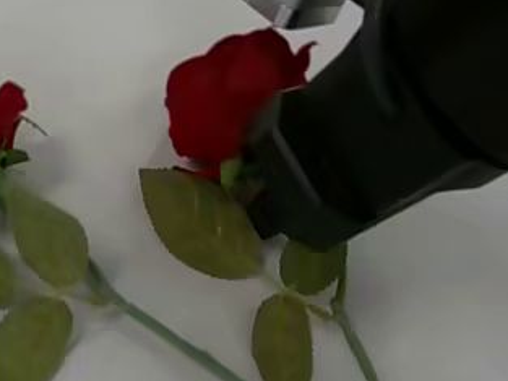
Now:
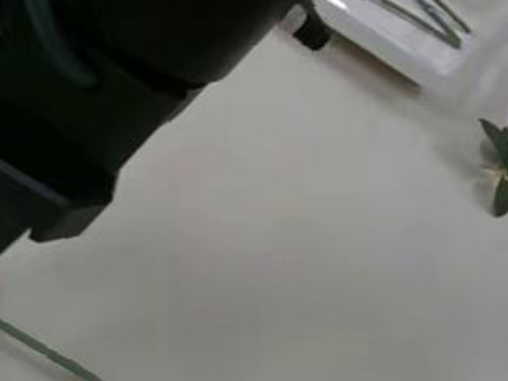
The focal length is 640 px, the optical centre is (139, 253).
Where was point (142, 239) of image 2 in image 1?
hidden
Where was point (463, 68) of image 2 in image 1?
out of view
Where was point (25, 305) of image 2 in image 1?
[151, 280]
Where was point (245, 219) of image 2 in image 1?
hidden
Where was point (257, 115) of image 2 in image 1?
hidden
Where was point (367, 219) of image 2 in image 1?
out of view
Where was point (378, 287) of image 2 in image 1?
out of view
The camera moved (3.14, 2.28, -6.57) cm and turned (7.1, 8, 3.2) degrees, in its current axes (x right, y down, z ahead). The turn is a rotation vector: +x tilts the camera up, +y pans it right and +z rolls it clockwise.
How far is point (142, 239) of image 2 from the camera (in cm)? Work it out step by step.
In image 1: hidden, so can't triangulate
Estimated depth ≈ 42.9 cm
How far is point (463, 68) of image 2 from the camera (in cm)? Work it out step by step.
In image 1: out of view, so can't triangulate
Estimated depth ≈ 55.3 cm
